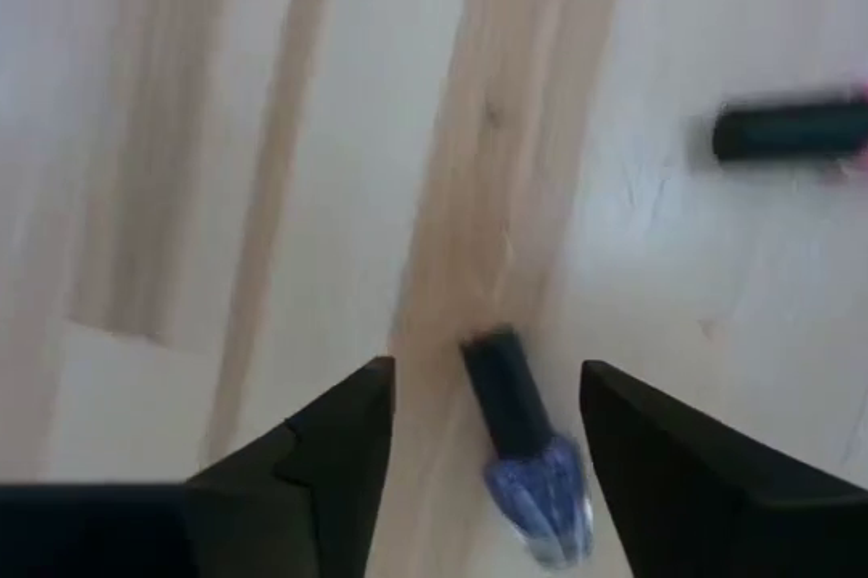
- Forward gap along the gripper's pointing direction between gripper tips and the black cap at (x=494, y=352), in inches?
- It's 0.8 inches.
